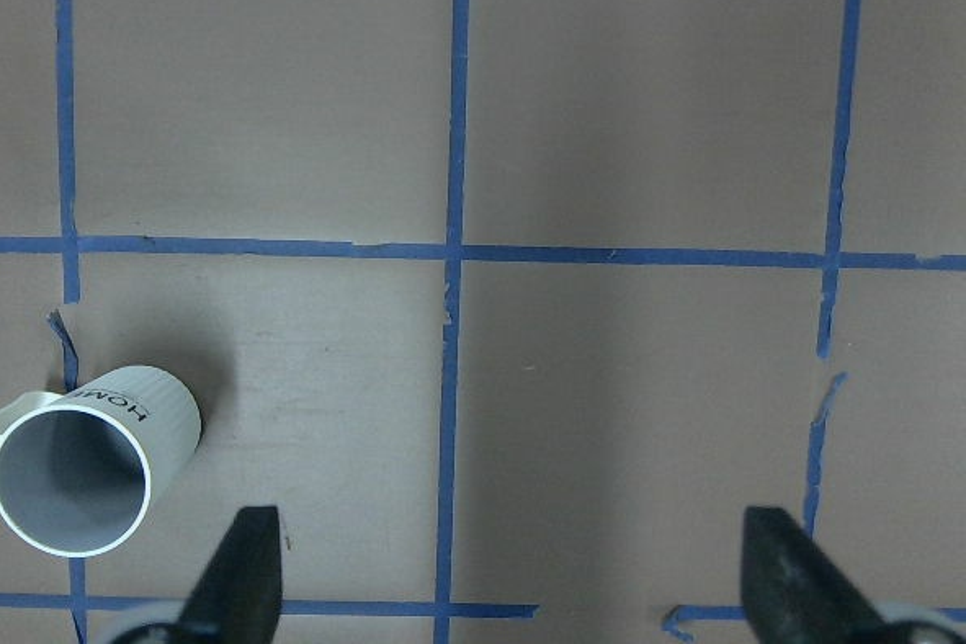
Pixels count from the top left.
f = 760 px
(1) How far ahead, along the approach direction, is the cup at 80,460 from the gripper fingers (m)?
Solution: Around 0.294 m.
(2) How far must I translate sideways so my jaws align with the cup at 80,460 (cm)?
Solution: 24.0 cm left.
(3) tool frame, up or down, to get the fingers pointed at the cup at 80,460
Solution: Down.
